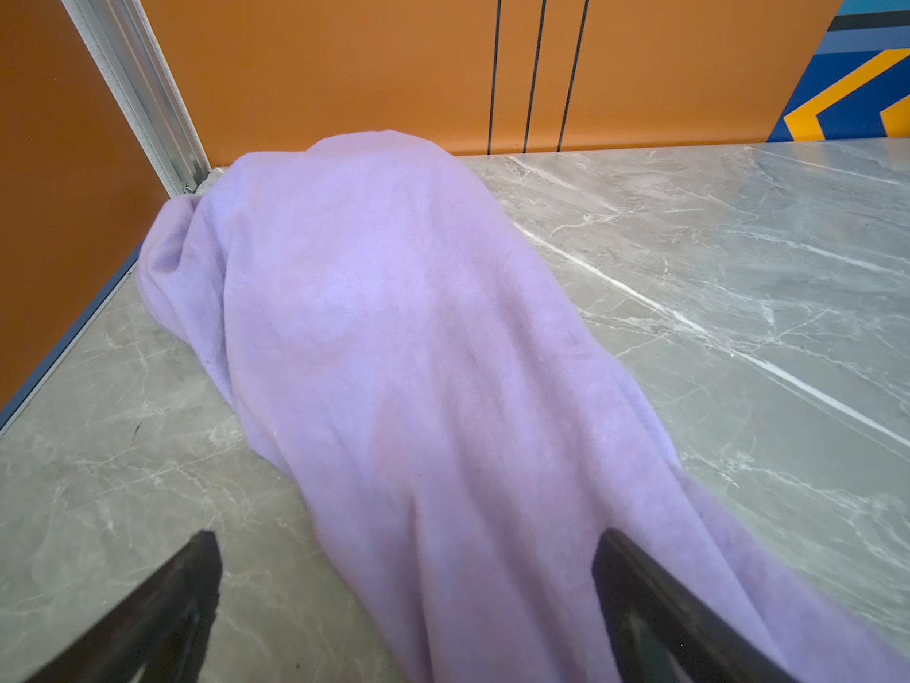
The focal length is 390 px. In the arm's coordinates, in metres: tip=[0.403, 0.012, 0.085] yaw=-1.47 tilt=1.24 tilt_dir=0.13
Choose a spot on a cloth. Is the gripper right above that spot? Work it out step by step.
Cloth: at (410, 368)
Where the gripper would land: (419, 615)
Error right in the picture ≈ -0.002 m
Error up in the picture ≈ 0.095 m
Picture right, in the arm's axes = (cos(yaw), sin(yaw)) = (cos(-1.47), sin(-1.47)) = (0.101, -0.995)
Picture up, in the arm's axes = (-sin(yaw), cos(yaw)) = (0.995, 0.101)
Move = error right × picture right + error up × picture up = -0.002 × (0.101, -0.995) + 0.095 × (0.995, 0.101) = (0.094, 0.012) m
Goal = tip + move = (0.403, 0.012) + (0.094, 0.012) = (0.497, 0.024) m
Length of the move = √(0.094² + 0.012²) = 0.095 m
Lined up (within 0.02 m)? 0.095 ≥ 0.02, so no
